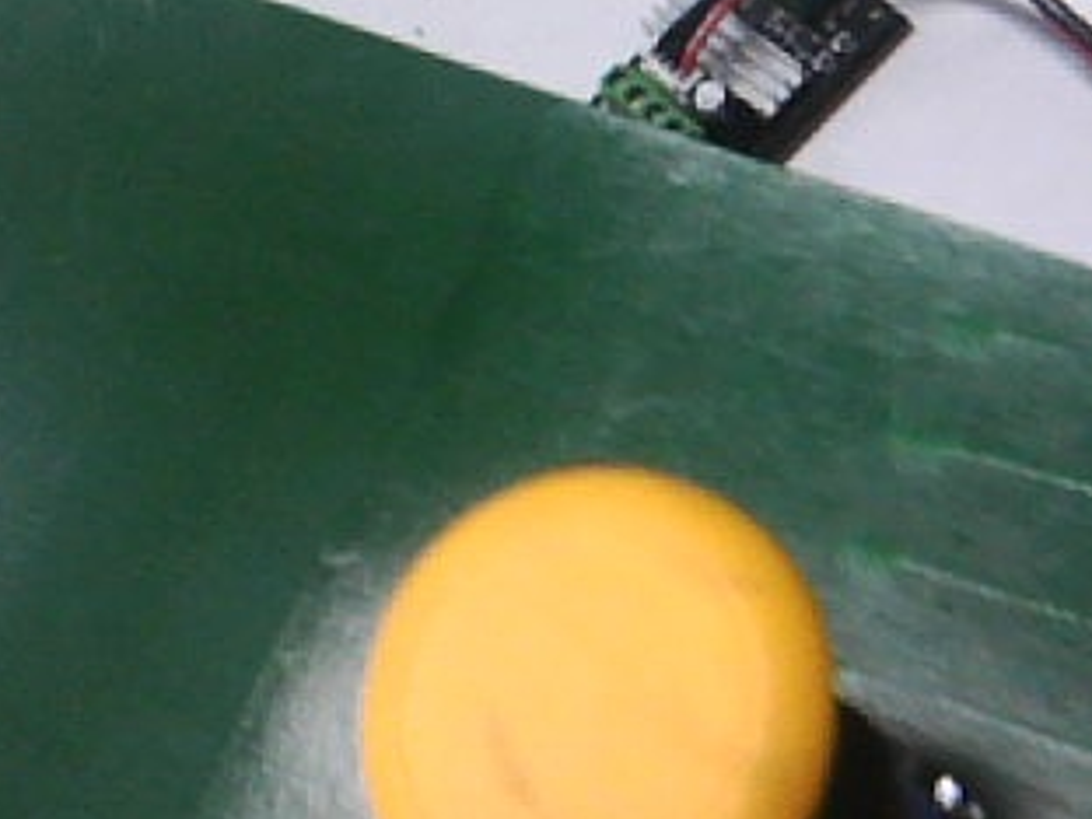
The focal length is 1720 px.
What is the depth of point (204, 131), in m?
0.241
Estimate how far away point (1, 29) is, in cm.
25.3
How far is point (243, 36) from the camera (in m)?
0.244
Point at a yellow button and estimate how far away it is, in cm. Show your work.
Pixel: (596, 719)
Edge pixels: (365, 715), (834, 715)
Apparent size = 834 − 365 = 469 px
Physical size ≈ 3.7 cm
Depth = focal length × physical size ÷ apparent size = 1720 × 3.7 ÷ 469 = 13.6 cm
